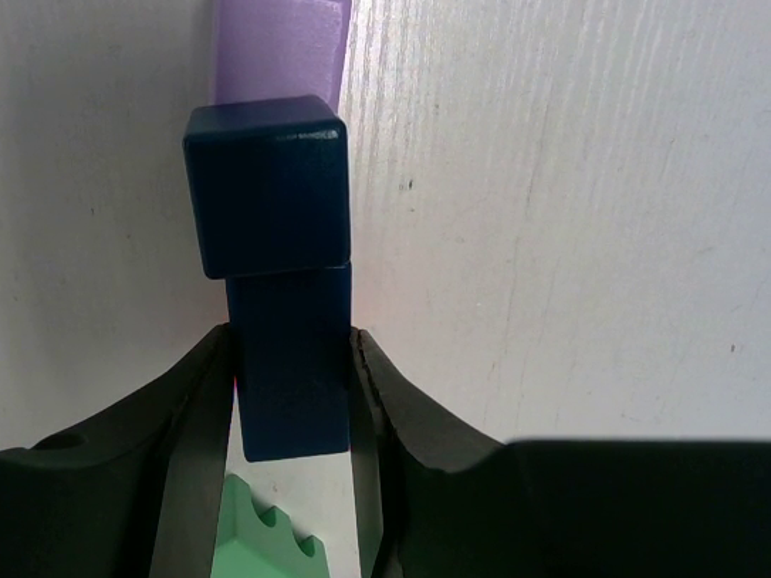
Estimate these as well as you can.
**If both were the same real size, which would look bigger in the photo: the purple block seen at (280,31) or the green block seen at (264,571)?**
the purple block

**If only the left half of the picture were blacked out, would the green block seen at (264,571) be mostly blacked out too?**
yes

